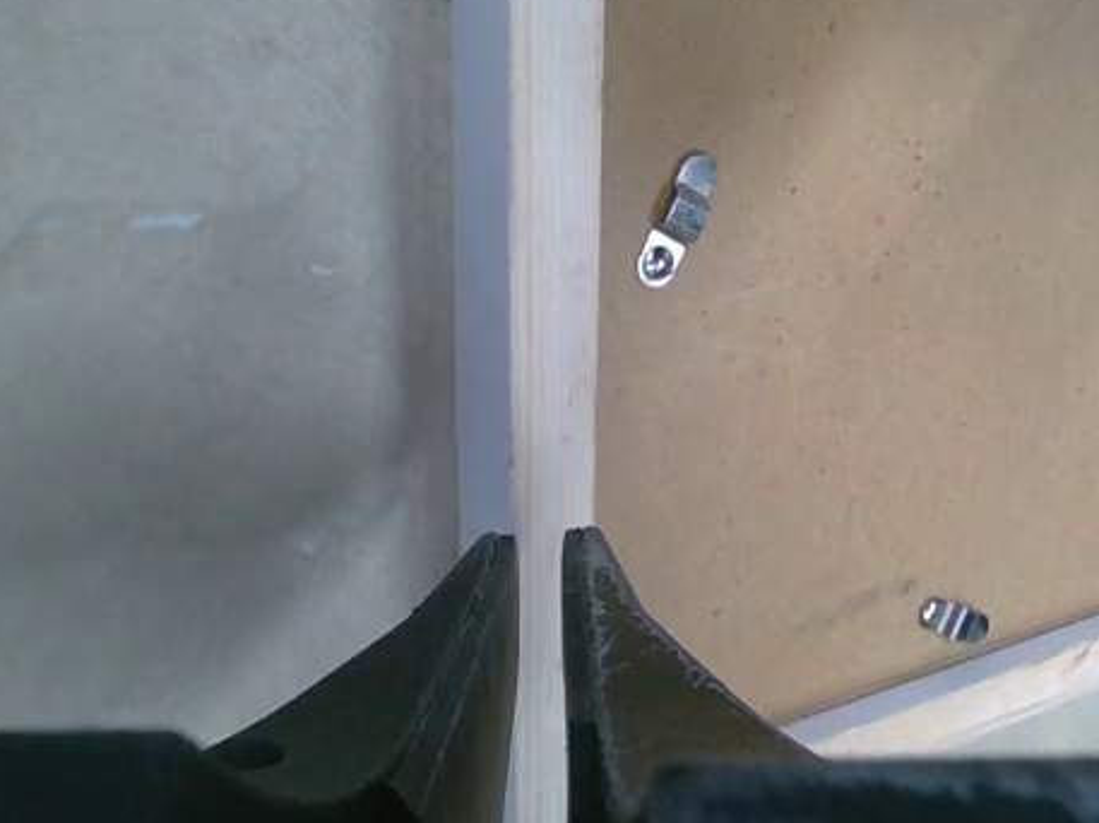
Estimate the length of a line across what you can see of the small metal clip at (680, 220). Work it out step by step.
Actual size ≈ 2.4 cm
Endpoints: (650, 287), (709, 158)
Size in the image = √((709 − 650)² + (287 − 158)²) = 142 px
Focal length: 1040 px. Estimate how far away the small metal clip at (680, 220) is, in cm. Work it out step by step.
Depth = focal length × actual size ÷ size in the image = 1040 × 2.4 ÷ 142 = 17.6 cm
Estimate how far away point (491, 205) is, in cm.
15.6
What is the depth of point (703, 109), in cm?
17.3
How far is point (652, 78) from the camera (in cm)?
16.7
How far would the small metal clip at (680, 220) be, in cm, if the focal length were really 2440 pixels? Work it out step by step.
Depth = focal length × actual size ÷ size in the image = 2440 × 2.4 ÷ 142 = 41.2 cm
